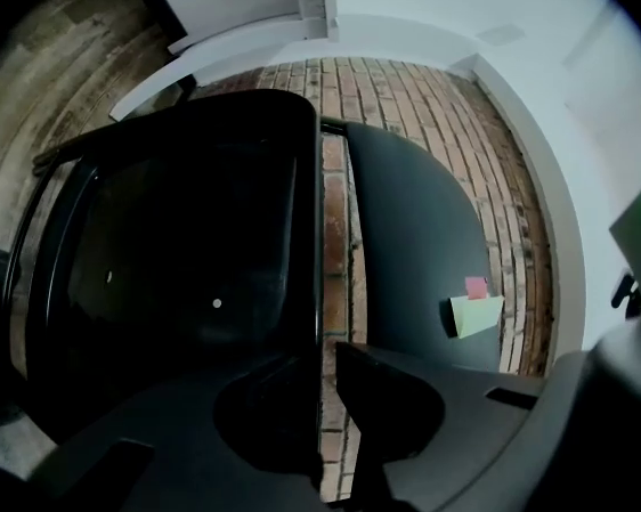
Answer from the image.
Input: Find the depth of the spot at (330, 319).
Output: 12.7 in
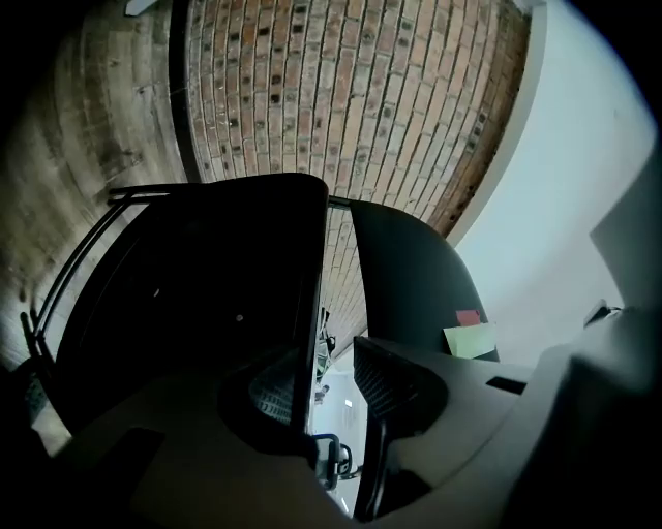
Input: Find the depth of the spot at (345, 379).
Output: 146.3 in
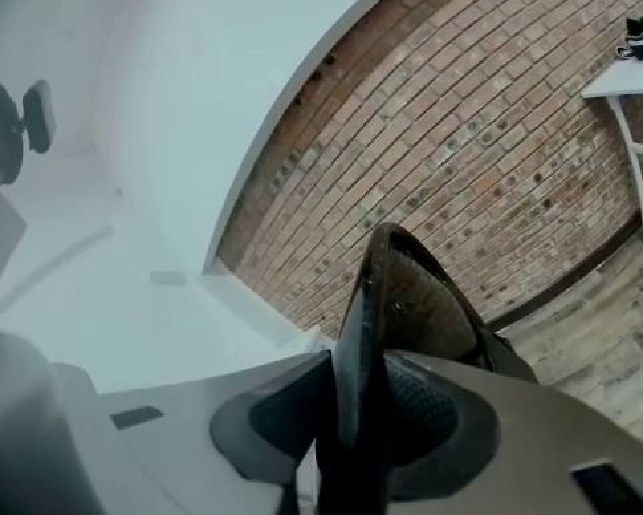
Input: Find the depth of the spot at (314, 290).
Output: 41.8 in
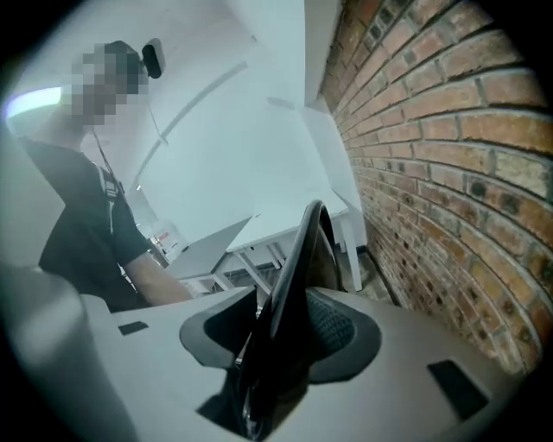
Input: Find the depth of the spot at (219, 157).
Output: 43.4 in
